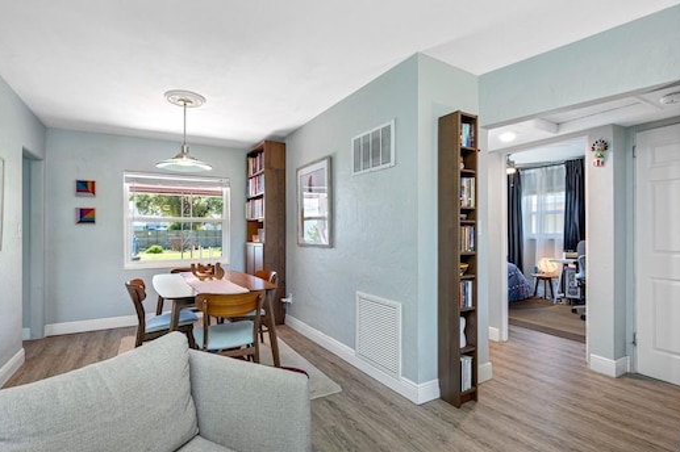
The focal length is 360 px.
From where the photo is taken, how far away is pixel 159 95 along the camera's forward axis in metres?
3.31

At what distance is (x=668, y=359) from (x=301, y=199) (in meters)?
3.68

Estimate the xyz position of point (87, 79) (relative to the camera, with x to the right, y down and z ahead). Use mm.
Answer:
(-2096, -1211, 2973)

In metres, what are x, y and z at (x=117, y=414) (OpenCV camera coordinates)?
(-0.71, 0.60, 1.11)

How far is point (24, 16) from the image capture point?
2125 mm

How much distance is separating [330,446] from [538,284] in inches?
246

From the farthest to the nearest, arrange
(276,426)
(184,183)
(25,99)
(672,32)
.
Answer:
(184,183) > (25,99) > (672,32) > (276,426)

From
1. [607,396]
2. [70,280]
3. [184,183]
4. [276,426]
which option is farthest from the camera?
[184,183]

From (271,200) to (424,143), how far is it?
2505 millimetres

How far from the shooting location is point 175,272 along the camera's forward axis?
420 centimetres

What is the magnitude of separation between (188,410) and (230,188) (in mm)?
4299

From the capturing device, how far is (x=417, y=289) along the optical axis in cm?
264

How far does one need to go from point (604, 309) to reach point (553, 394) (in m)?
1.07

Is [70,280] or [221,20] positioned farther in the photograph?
[70,280]

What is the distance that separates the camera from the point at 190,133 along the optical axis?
4605 millimetres

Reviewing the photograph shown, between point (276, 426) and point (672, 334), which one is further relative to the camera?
point (672, 334)

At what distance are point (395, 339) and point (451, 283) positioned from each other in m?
0.64

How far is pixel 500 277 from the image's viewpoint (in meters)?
4.14

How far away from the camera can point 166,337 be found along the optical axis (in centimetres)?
144

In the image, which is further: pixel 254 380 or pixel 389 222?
pixel 389 222

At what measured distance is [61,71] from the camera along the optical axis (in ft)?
9.27

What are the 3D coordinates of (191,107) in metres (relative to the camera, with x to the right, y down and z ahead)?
(-1.48, -1.18, 3.59)

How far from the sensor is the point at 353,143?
3.39m
